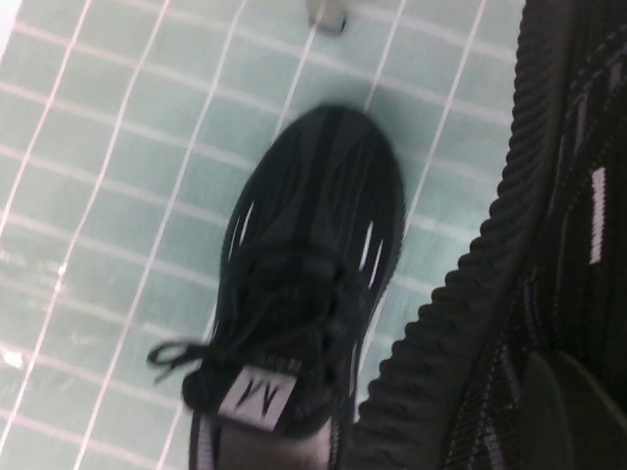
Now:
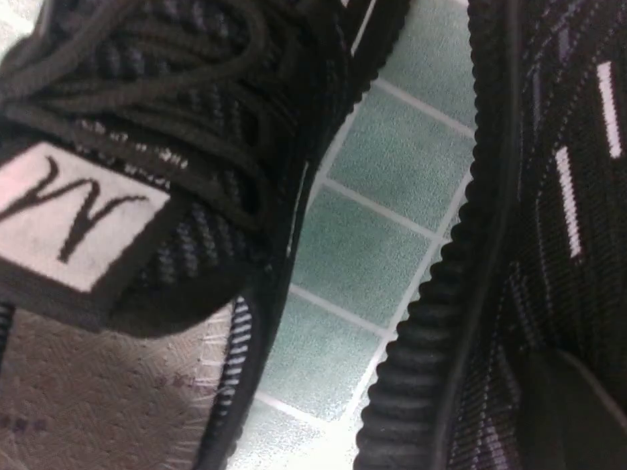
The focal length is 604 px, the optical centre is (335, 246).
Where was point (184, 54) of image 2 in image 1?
[293, 323]
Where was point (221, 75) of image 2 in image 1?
[309, 330]
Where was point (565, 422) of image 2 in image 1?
on the gripper
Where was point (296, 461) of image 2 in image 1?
out of view
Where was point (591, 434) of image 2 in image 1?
on the gripper
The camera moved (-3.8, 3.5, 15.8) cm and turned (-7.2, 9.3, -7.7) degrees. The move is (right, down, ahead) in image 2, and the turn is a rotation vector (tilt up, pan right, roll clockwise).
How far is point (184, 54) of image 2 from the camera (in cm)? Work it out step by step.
Same point in image 1: (293, 323)
Lens distortion: small
Without the rotation = (293, 323) rotated by (7.2, -9.3, 7.7) degrees = (188, 235)
Parallax in y = 235 − 54 = 181 px
Pixels from centre = 235 − 246 = -11 px
Depth = (focal length × move down − pixels from centre × move ahead) ÷ parallax = (604 × 3.5 − (-11) × 15.8) ÷ 181 = (2114 − (-173.8)) ÷ 181 = 2287.8 ÷ 181 = 12.6 cm
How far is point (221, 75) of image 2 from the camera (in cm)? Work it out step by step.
Same point in image 1: (309, 330)
Lens distortion: small
Without the rotation = (309, 330) rotated by (7.2, -9.3, 7.7) degrees = (204, 244)
Parallax in y = 244 − 75 = 169 px
Pixels from centre = 244 − 246 = -2 px
Depth = (focal length × move down − pixels from centre × move ahead) ÷ parallax = (604 × 3.5 − (-2) × 15.8) ÷ 169 = (2114 − (-31.6)) ÷ 169 = 2145.6 ÷ 169 = 12.7 cm
